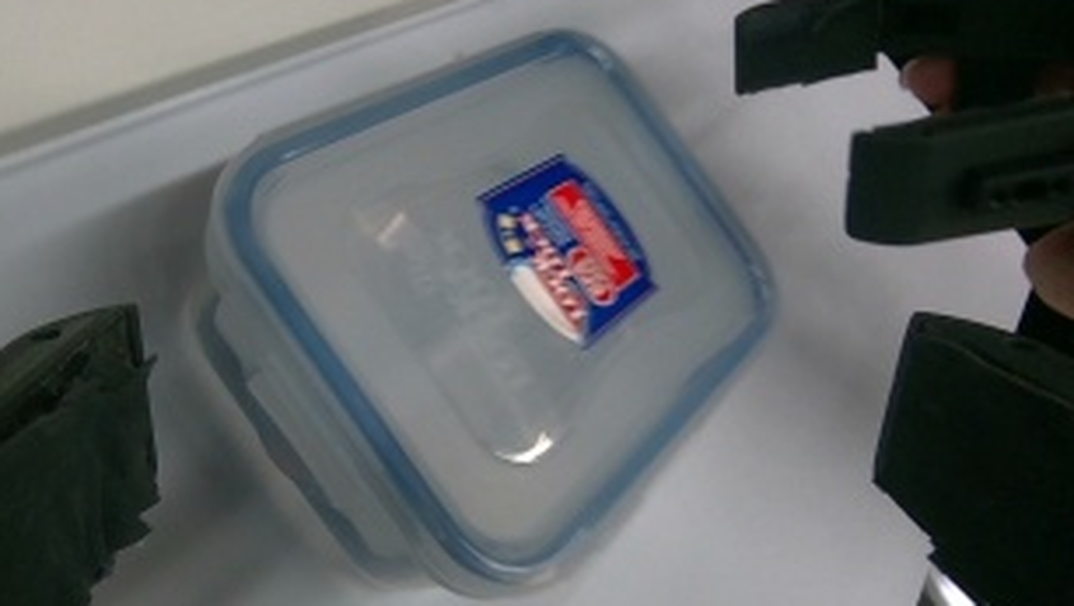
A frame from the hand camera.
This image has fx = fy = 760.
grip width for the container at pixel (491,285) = 12 cm.
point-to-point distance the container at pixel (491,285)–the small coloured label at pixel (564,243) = 2 cm.
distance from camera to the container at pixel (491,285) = 14 cm.
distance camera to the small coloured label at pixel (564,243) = 16 cm.
